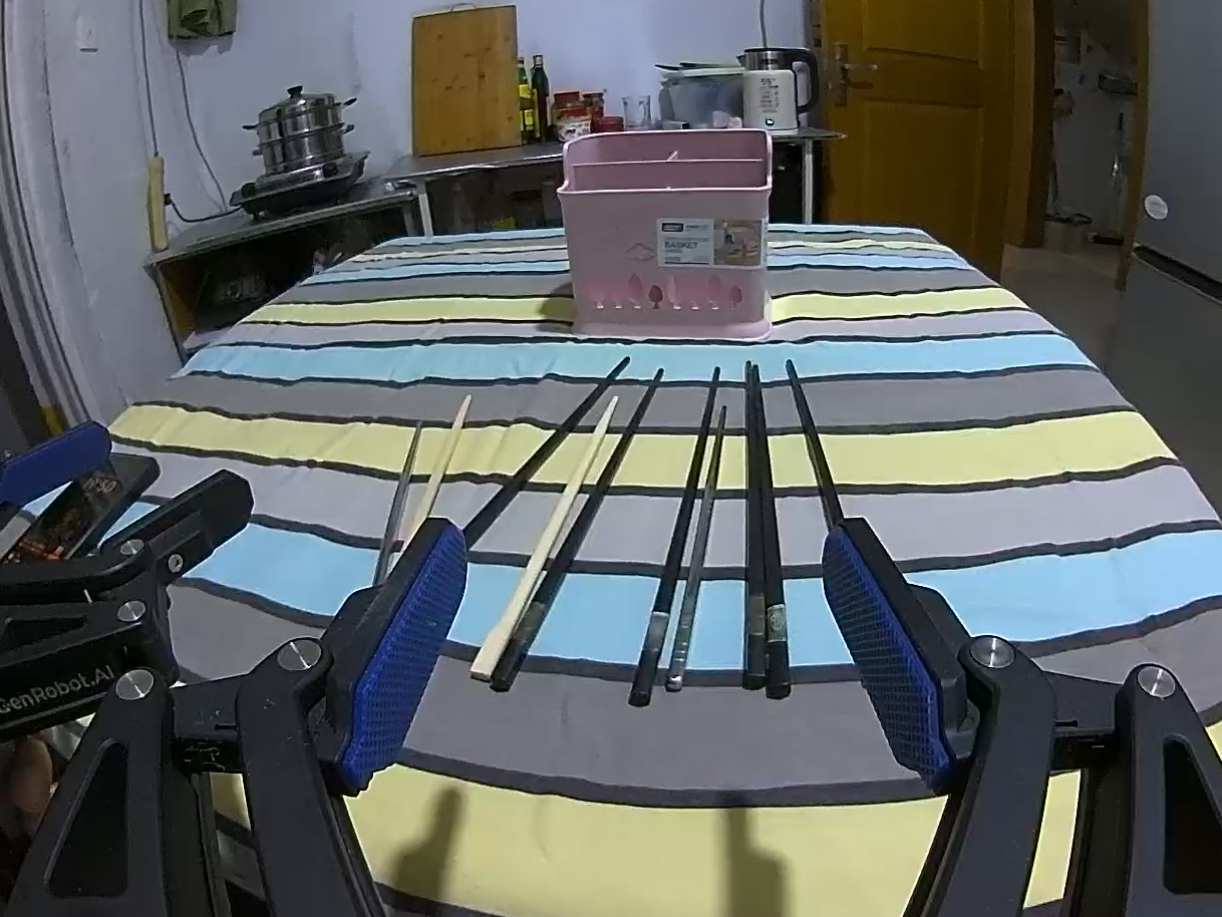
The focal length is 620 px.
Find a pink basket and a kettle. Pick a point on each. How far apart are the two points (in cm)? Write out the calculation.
Pink basket: pixel (663, 216), depth: about 40.3 cm
Kettle: pixel (775, 107), depth: about 146.8 cm
Difference across the image: about 66.6 cm
Depth difference = 146.8 - 40.3 = 106.5 cm
Straight-line distance = sqrt(difference across the image^2 + depth difference^2) = sqrt(66.6^2 + 106.5^2) = 125.6 cm
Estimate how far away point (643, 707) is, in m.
0.183
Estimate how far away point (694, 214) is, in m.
0.399
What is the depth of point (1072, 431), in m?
0.285
